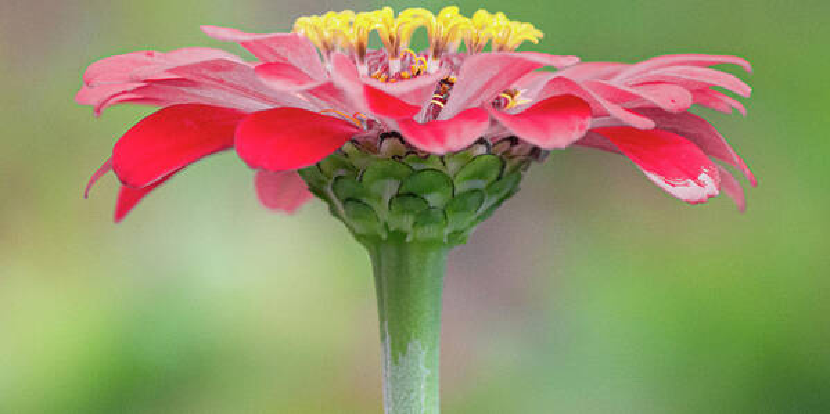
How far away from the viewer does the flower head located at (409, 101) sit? about 10.6 centimeters
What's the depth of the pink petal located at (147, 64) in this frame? about 11.6 centimeters
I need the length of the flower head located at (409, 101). about 6.1 centimeters
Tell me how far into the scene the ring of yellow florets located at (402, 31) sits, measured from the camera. about 12.7 centimeters
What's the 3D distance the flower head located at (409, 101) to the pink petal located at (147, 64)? about 2.7 centimeters
